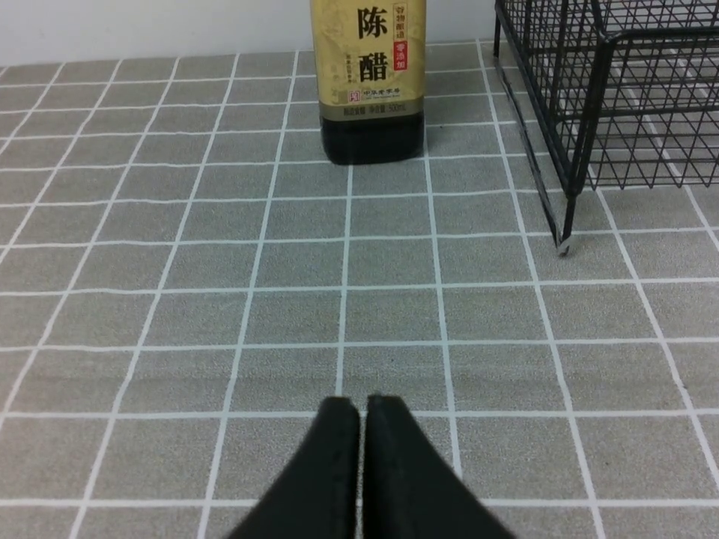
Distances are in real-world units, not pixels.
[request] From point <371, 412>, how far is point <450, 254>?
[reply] 0.256 m.
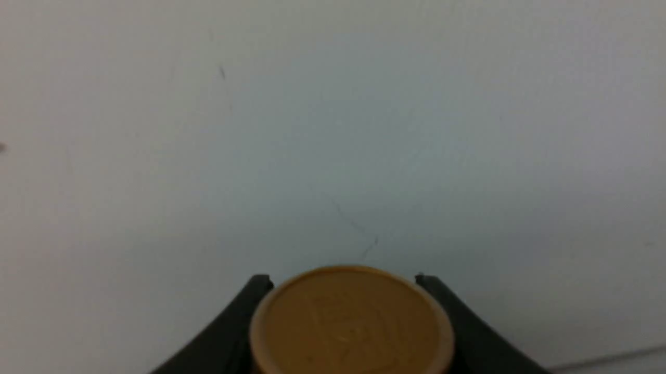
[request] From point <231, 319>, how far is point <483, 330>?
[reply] 0.047 m.
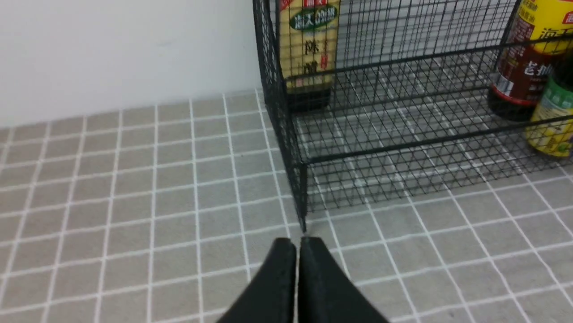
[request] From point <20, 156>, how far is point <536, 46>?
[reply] 0.608 m.
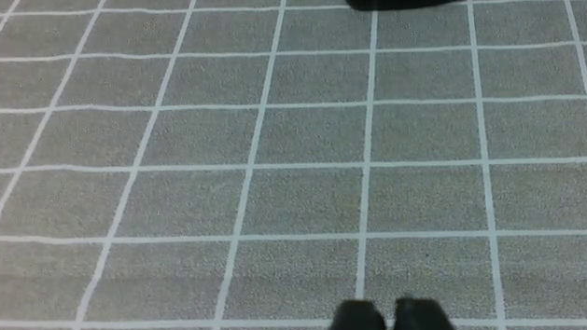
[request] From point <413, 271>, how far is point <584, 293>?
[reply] 0.059 m.
